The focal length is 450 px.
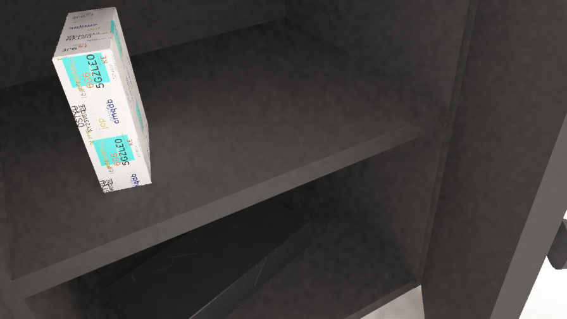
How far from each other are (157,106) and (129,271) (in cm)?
21.2

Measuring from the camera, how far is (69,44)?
0.241 metres

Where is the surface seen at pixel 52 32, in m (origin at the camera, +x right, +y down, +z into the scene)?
(-0.208, -0.114, 0.406)

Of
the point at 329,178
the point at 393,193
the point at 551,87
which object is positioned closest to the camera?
the point at 551,87

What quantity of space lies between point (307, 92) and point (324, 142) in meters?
0.073

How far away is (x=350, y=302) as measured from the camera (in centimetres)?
44.0

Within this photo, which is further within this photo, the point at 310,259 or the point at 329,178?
the point at 329,178

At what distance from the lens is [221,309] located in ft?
1.384

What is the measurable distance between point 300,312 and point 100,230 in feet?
0.786

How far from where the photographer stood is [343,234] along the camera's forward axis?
0.512 m

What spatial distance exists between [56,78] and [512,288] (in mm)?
404

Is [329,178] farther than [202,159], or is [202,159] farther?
[329,178]

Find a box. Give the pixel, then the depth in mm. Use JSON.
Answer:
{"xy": [104, 97], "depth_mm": 246}

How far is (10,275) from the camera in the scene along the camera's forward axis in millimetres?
231

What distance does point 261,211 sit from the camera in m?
0.496

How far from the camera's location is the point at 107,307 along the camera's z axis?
45.1cm

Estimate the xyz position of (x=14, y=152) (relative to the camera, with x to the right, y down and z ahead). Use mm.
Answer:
(-192, -5, 324)

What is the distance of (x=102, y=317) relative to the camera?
0.441 meters
